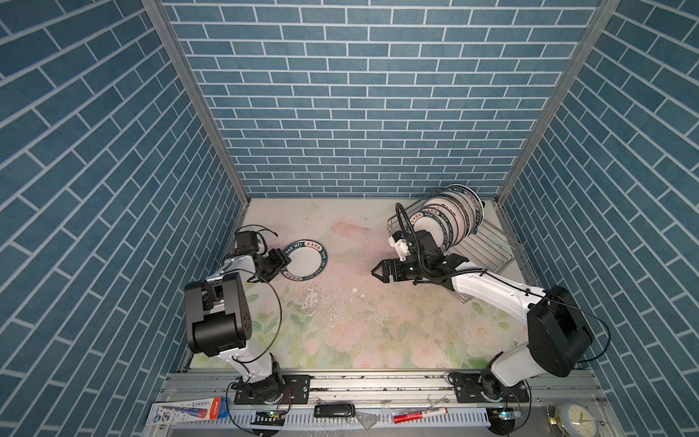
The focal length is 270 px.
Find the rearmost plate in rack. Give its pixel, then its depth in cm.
(460, 185), 100.6 cm
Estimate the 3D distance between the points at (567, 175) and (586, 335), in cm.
59.7
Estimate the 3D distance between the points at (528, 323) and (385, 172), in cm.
82.2
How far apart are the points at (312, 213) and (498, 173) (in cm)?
84.0
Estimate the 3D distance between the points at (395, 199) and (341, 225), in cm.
29.7
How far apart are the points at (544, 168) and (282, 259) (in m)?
0.985
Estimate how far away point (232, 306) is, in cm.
48.1
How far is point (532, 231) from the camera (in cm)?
105.2
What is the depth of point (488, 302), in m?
0.560
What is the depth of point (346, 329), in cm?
86.2
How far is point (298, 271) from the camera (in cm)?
97.3
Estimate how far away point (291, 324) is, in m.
0.873
